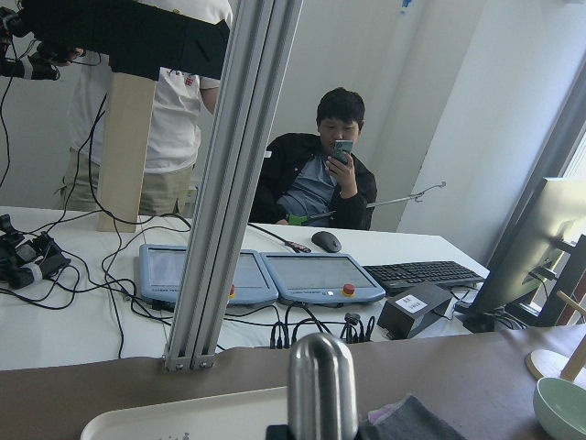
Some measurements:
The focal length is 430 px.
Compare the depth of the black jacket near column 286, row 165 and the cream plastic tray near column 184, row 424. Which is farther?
the black jacket
